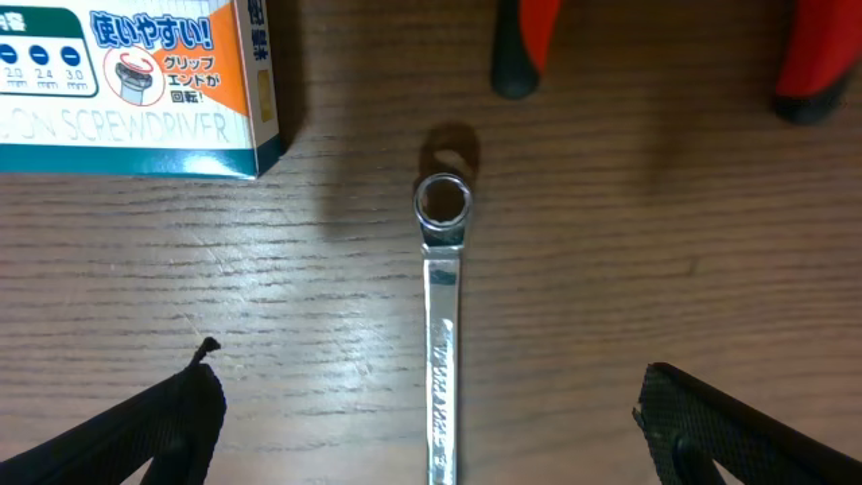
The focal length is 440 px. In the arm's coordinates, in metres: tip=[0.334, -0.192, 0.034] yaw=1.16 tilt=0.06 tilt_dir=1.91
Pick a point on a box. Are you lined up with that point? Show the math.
Box: at (139, 94)
Going straight down, the gripper lands at: (421, 301)
Offset right in the image ≈ -0.060 m
Offset up in the image ≈ 0.062 m
Image right, in the arm's axes = (cos(yaw), sin(yaw)) = (cos(1.16), sin(1.16)) = (0.399, 0.917)
Image up, in the arm's axes = (-sin(yaw), cos(yaw)) = (-0.917, 0.399)
Move = offset right × image right + offset up × image up = -0.060 × (0.399, 0.917) + 0.062 × (-0.917, 0.399) = (-0.081, -0.030) m
New position = tip + move = (0.334, -0.192) + (-0.081, -0.030) = (0.253, -0.222) m
Distance to move = √((-0.081)² + (-0.030)²) = 0.086 m
Lined up (within 0.02 m)? 0.086 ≥ 0.02, so no
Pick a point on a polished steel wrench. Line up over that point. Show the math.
Polished steel wrench: at (441, 231)
Going straight down, the gripper lands at: (421, 301)
Offset right in the image ≈ 0.005 m
Offset up in the image ≈ 0.027 m
Image right, in the arm's axes = (cos(yaw), sin(yaw)) = (cos(1.16), sin(1.16)) = (0.399, 0.917)
Image up, in the arm's axes = (-sin(yaw), cos(yaw)) = (-0.917, 0.399)
Move = offset right × image right + offset up × image up = 0.005 × (0.399, 0.917) + 0.027 × (-0.917, 0.399) = (-0.023, 0.015) m
New position = tip + move = (0.334, -0.192) + (-0.023, 0.015) = (0.311, -0.177) m
Distance to move = √((-0.023)² + 0.015²) = 0.027 m
Lined up to begin with (within 0.02 m)? 0.027 ≥ 0.02, so no
